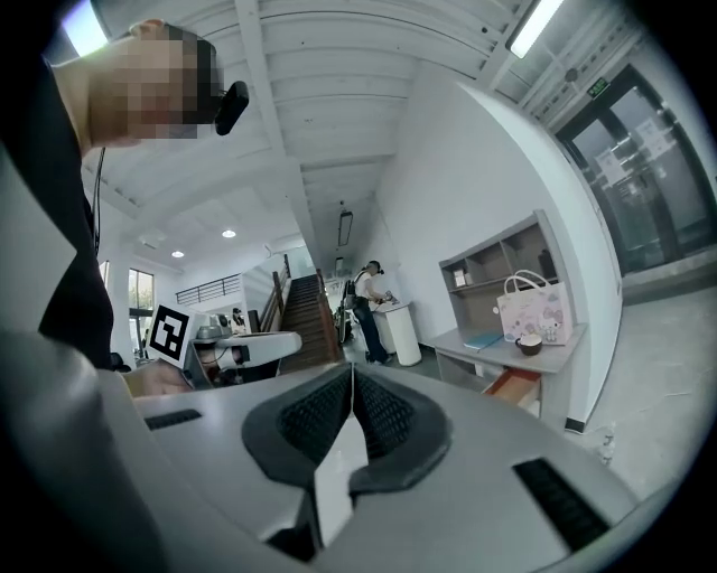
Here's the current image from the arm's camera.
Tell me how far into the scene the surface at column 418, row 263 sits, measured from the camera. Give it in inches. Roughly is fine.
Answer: 78 inches
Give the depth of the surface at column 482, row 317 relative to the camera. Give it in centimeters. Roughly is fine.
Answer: 117 centimeters
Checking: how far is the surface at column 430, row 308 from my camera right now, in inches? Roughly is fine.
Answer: 76 inches
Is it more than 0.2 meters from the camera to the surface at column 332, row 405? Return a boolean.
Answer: false
